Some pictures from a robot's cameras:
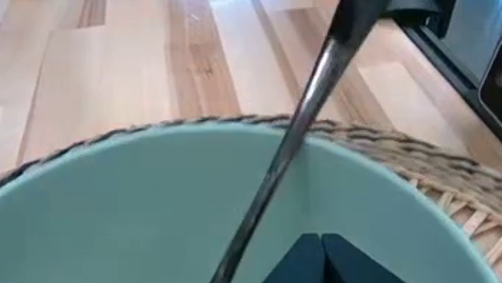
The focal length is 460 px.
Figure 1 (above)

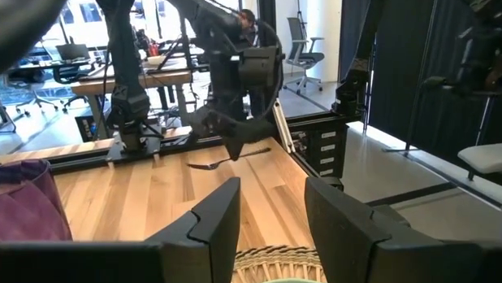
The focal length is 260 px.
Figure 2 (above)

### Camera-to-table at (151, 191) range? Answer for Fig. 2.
53.6 centimeters.

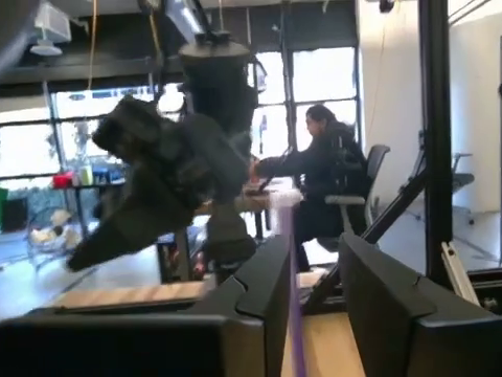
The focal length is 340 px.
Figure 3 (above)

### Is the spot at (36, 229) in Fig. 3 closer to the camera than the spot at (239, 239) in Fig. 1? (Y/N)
N.

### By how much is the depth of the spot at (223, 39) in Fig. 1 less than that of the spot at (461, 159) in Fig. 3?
345.9 centimeters.

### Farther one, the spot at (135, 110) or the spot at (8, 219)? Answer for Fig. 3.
The spot at (8, 219).

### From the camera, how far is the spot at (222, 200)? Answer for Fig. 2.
8.1 centimeters.

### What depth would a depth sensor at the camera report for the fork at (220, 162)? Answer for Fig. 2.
62.9 centimeters.

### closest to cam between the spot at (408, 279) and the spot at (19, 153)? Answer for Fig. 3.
The spot at (408, 279).

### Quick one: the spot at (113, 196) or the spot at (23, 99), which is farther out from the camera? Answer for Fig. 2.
The spot at (23, 99).

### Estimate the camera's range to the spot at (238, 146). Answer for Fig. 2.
49.8 centimeters.

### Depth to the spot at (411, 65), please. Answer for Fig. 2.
222.3 centimeters.

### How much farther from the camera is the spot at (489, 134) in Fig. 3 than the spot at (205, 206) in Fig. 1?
314.9 centimeters.

